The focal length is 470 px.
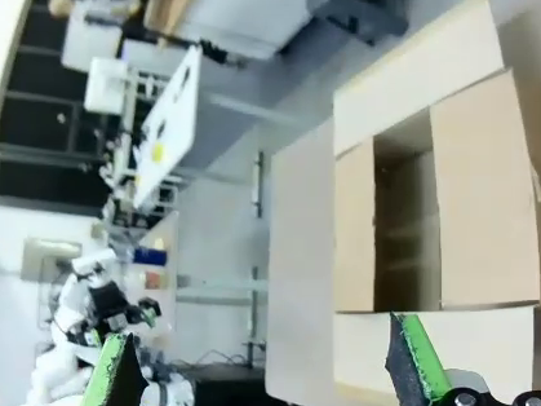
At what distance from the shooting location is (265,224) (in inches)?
118.36

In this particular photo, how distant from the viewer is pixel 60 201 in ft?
17.376

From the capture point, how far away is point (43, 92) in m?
5.046

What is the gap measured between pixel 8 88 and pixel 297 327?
5.236 m

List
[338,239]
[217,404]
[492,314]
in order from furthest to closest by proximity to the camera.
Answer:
[217,404], [338,239], [492,314]

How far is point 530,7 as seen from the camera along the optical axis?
53.6 centimetres

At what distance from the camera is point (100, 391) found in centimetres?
11.1

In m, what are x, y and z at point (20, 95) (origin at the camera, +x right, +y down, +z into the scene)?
(-2.924, -1.305, 4.933)

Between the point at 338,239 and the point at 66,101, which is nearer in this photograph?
the point at 338,239

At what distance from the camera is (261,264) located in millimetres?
2954

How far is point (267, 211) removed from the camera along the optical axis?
3.022 m

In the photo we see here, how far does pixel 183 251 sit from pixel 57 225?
193.1 centimetres

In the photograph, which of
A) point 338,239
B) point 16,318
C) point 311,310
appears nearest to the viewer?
point 338,239

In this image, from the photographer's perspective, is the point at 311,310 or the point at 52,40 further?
the point at 52,40

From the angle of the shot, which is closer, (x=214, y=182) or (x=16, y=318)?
(x=214, y=182)

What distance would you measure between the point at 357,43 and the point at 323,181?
177.7 cm

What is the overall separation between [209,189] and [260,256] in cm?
120.4

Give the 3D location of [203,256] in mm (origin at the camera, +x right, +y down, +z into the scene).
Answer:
(-563, 449, 3931)

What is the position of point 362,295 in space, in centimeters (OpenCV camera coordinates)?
(12.8, 12.7, 63.8)

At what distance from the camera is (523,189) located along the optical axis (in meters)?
0.425

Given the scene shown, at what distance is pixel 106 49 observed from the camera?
4.774 metres

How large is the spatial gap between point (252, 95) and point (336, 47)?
1.202 metres

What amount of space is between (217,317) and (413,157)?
2932 millimetres
